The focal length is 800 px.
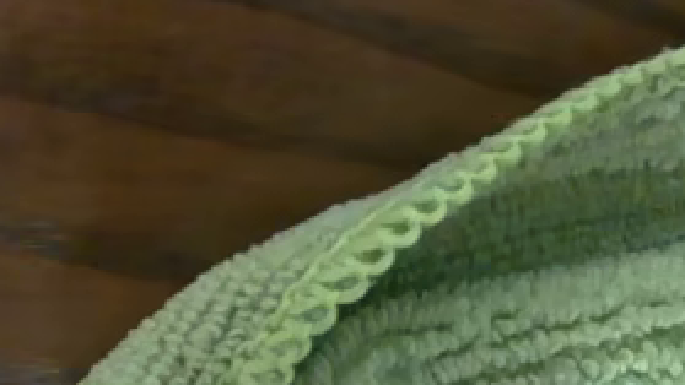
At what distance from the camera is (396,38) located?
0.082 meters

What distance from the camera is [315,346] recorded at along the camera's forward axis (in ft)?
0.270

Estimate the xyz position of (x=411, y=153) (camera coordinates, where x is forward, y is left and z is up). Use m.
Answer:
(0.085, -0.008, 0.004)

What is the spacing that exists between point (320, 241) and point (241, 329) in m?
0.012

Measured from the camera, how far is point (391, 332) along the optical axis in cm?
8.6

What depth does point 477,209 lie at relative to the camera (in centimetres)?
8.5

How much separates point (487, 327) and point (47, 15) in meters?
0.054

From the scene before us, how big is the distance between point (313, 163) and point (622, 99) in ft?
0.114

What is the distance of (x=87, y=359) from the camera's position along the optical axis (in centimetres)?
8.3

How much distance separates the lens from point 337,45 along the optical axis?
0.080m

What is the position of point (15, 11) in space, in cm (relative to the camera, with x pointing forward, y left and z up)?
(7.2, 2.8, 1.5)

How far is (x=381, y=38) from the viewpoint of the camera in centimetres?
8.1

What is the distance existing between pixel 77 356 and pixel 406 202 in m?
0.037

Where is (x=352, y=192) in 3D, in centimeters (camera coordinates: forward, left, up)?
(8.5, -0.1, 0.0)

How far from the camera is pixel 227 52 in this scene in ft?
0.256

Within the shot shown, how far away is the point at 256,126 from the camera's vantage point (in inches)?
3.18

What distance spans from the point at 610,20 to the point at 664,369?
0.130ft
